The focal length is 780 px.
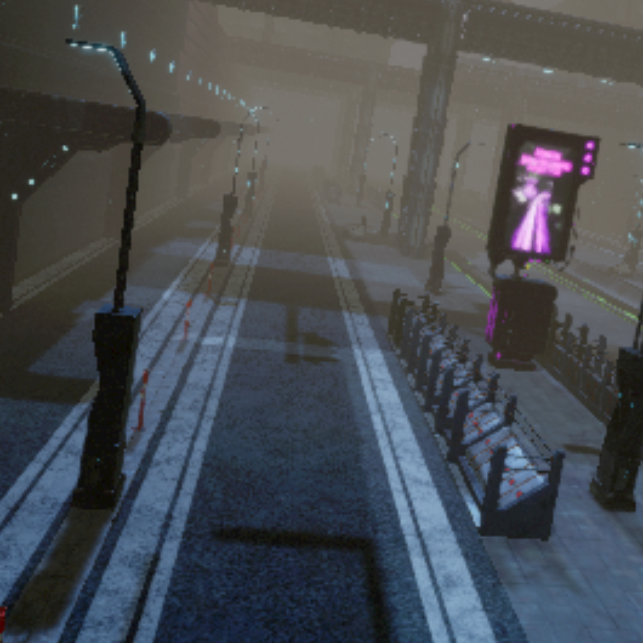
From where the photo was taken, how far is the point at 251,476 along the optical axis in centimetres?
1183

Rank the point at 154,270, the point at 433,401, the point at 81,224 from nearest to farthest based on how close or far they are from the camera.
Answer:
the point at 433,401 < the point at 154,270 < the point at 81,224

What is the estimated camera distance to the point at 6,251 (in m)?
18.1

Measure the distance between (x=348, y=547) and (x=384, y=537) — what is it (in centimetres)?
59

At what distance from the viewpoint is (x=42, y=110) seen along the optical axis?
17169mm

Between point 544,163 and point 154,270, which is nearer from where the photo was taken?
point 544,163

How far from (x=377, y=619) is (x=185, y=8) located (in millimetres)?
37831

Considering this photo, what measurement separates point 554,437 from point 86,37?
1843cm

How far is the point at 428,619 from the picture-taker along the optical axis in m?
8.85

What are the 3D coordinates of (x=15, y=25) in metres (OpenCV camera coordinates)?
(-6.93, -6.90, 18.29)

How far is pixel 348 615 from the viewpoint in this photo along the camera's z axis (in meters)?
8.81

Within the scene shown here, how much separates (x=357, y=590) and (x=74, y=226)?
795 inches

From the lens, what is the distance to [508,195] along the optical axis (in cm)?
1842

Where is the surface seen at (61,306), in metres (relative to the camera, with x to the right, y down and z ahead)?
(-6.08, -0.48, 19.68)

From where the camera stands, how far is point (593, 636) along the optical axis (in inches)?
347

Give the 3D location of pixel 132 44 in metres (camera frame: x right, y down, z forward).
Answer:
(-7.21, -10.89, 30.40)

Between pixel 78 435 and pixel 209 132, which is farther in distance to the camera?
pixel 209 132

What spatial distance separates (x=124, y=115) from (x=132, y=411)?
277 inches

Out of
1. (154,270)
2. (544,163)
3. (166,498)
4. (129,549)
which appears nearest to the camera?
(129,549)

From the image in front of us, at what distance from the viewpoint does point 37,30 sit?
19752 mm

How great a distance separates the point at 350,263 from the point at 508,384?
49.8ft

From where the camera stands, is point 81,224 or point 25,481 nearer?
point 25,481

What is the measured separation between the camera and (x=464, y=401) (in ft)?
42.0
